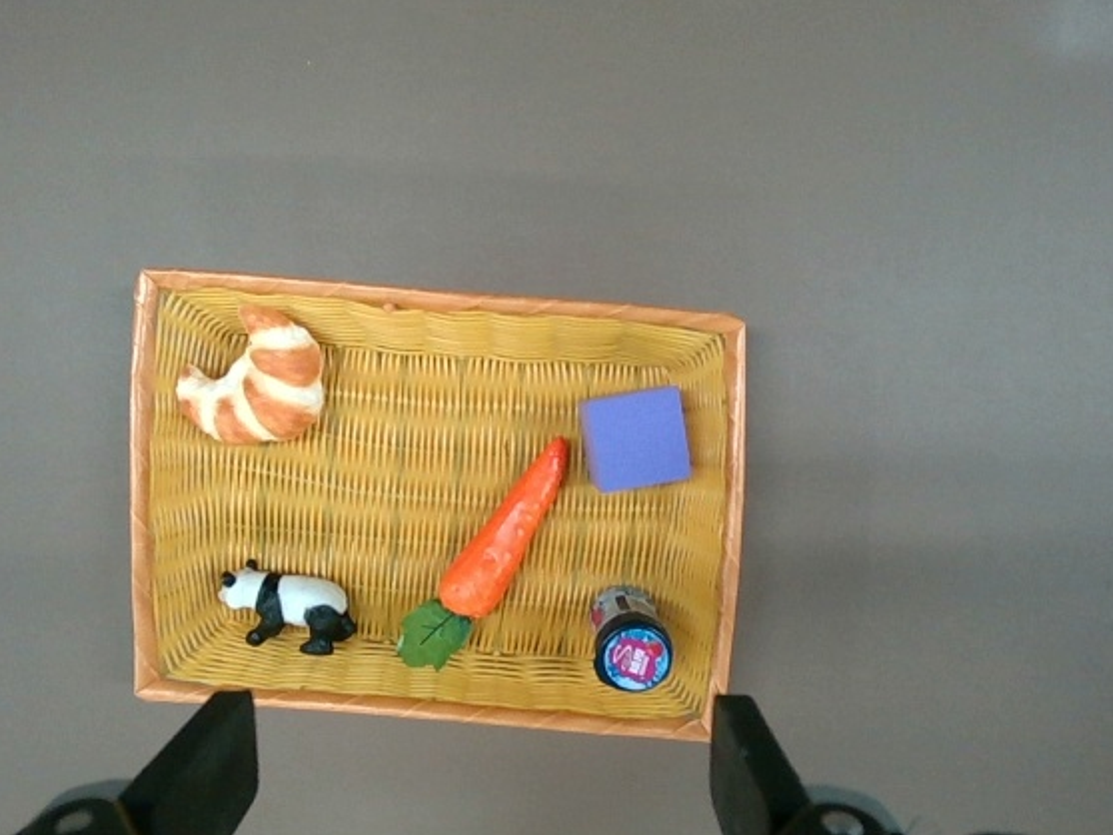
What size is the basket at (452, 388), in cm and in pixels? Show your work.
Real size ≈ 39.7 cm
Edges: (132, 482), (740, 527)
Apparent size = √((740 − 132)² + (527 − 482)²) = 610 px
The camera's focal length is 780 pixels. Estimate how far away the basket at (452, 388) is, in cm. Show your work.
Distance = focal length × real size ÷ apparent size = 780 × 39.7 ÷ 610 = 50.8 cm
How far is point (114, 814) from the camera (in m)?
0.108
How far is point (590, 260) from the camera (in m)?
0.556
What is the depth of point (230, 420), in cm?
51.4
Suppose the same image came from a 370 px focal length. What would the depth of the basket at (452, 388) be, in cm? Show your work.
Distance = focal length × real size ÷ apparent size = 370 × 39.7 ÷ 610 = 24.1 cm
